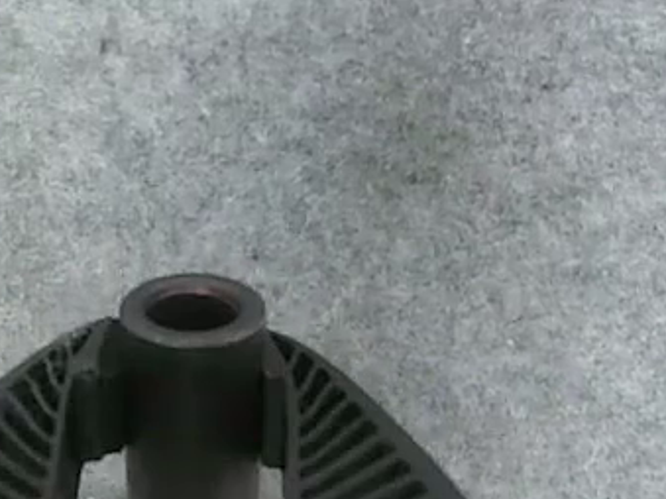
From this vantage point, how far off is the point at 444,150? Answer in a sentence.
In this image, the depth of the point at 444,150 is roughly 29.1 centimeters.
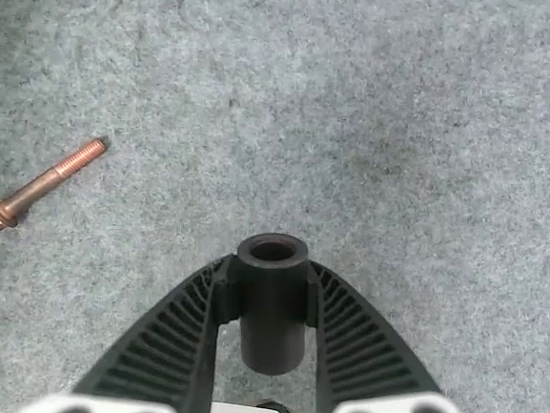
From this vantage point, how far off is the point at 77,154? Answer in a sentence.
In this image, the depth of the point at 77,154 is roughly 25.6 centimeters.
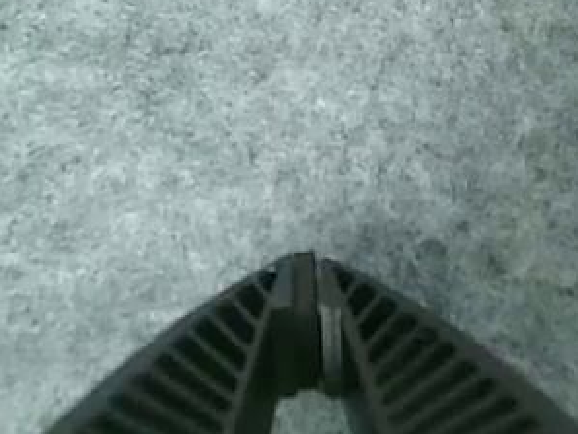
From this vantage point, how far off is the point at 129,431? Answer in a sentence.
In this image, the depth of the point at 129,431 is roughly 9.4 centimeters.
